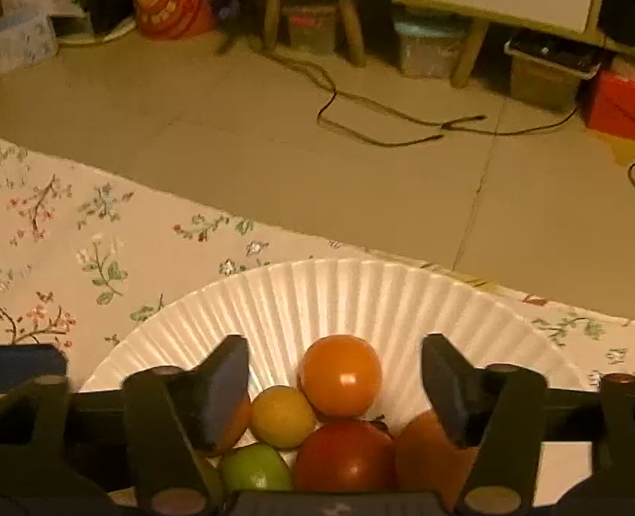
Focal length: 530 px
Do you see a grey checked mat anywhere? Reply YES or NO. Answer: NO
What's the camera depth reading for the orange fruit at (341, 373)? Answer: 19.4 cm
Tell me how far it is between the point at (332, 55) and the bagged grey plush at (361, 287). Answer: not in the image
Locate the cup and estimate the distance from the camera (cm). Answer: not in this picture
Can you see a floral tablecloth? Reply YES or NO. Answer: YES
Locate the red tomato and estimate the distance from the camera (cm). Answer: (343, 454), 17.8 cm
